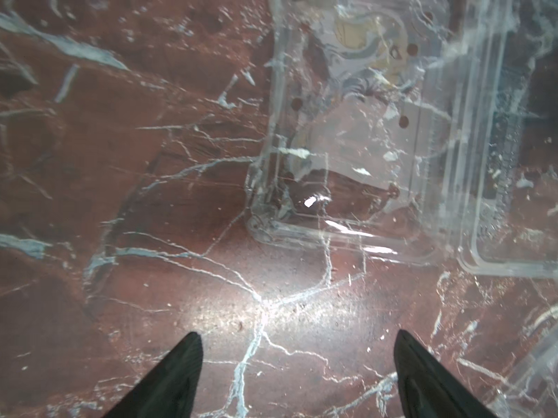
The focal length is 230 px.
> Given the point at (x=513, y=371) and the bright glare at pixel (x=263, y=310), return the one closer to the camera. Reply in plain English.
The bright glare at pixel (x=263, y=310), by the look of it.
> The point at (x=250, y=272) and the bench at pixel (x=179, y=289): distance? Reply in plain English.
Close to 45 mm.
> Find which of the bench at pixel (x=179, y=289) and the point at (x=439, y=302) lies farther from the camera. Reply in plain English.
That's the point at (x=439, y=302).
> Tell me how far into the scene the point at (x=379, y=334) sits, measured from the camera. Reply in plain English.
The depth is 190 mm.
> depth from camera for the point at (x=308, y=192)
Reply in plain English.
About 167 mm.
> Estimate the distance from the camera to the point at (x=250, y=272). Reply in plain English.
The point at (x=250, y=272) sits about 163 mm away.
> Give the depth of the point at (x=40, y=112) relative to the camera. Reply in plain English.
About 133 mm from the camera.
